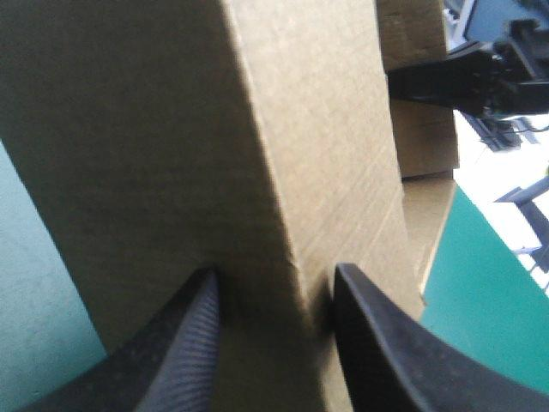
Prompt: Estimate the sideways and vertical offset of the board located at (x=273, y=278) from the gripper's line of sight.
Response: 0.1 centimetres to the left; 1.1 centimetres up

